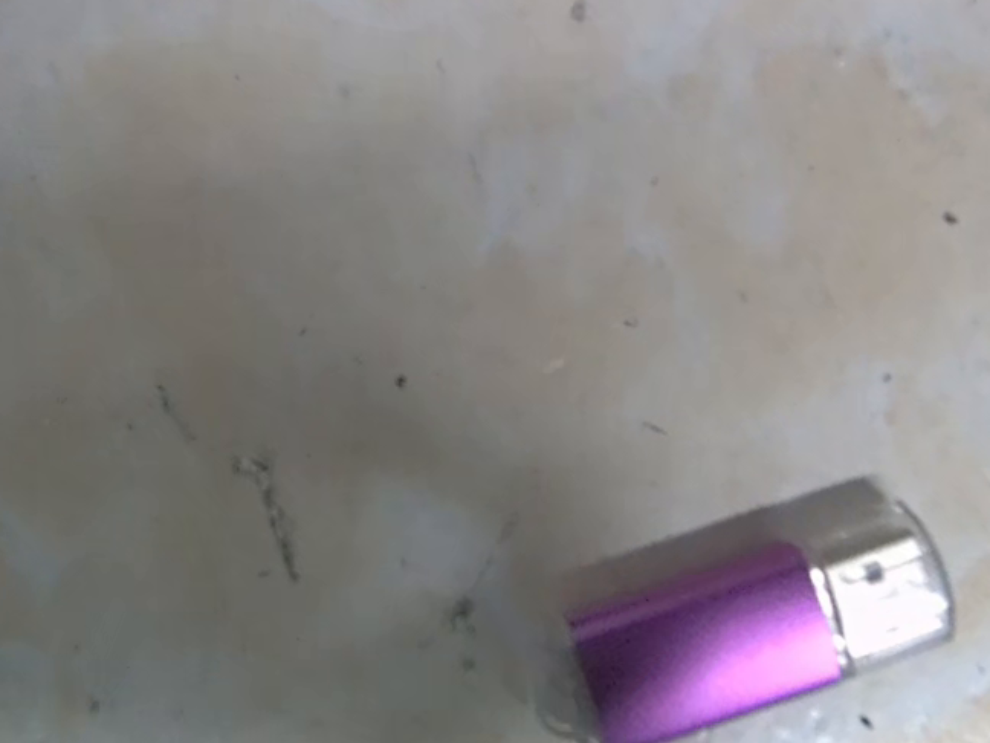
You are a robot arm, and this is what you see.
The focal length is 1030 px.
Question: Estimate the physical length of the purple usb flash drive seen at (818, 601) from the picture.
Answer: Roughly 4.7 cm.

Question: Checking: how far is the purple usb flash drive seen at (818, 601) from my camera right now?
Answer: Roughly 12.7 cm.

